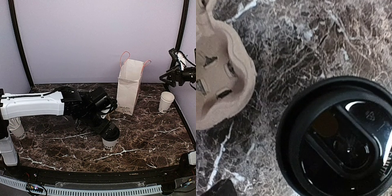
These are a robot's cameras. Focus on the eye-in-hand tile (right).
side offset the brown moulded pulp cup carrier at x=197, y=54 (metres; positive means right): -0.137
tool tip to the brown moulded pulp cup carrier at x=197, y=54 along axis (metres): 0.139
